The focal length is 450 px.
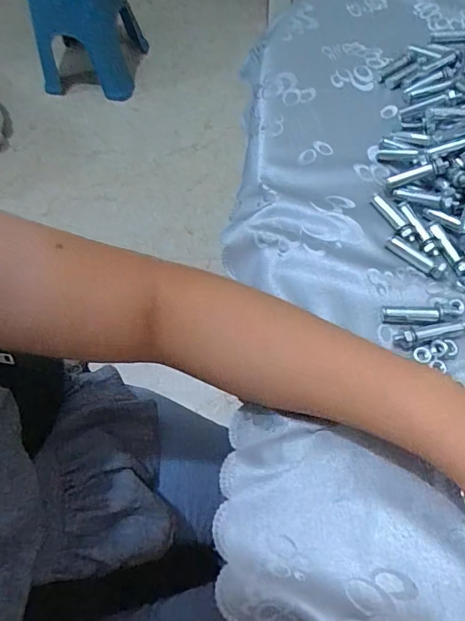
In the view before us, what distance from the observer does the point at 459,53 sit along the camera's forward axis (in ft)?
1.422

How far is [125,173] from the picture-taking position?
133.3 cm

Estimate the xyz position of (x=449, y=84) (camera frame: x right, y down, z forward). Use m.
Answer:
(0.206, -0.215, 0.408)

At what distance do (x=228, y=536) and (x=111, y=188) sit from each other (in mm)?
1199

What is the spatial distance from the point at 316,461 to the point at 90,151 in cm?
134.2

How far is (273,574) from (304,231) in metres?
0.246

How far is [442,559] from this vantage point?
281mm

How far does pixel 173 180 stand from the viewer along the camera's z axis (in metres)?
1.321

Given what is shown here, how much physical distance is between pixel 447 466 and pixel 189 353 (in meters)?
0.171

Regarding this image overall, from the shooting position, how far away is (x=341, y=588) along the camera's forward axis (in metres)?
0.275

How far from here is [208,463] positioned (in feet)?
1.763

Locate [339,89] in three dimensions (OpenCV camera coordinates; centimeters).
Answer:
(11.2, -23.1, 45.5)

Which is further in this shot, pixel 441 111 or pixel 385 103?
pixel 385 103

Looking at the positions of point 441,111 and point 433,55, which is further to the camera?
point 433,55

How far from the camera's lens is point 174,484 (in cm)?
50.8

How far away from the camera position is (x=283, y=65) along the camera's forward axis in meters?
0.466

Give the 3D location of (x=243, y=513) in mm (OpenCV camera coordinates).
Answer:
(8, 128, 297)

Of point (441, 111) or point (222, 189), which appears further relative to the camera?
point (222, 189)

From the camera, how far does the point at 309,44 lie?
48.3 cm

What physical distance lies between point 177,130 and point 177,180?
20.1 cm

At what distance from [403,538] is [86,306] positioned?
0.249m

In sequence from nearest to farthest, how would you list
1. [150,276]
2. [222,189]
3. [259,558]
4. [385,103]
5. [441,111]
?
[259,558] → [150,276] → [441,111] → [385,103] → [222,189]

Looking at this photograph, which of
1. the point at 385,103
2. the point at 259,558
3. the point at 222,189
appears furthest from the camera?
the point at 222,189
